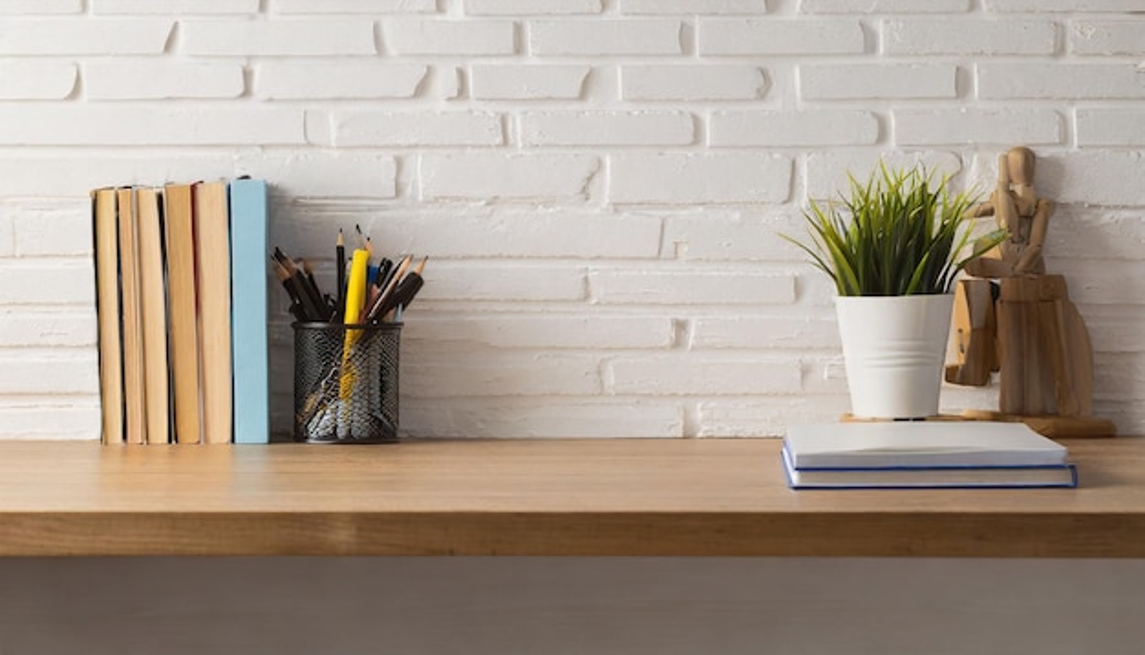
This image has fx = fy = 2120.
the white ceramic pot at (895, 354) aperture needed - 0.3 ft
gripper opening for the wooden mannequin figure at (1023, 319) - 0.3 ft
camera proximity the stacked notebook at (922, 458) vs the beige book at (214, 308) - the stacked notebook
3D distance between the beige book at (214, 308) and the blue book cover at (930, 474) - 2.0 ft
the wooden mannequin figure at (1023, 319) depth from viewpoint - 5.8 ft
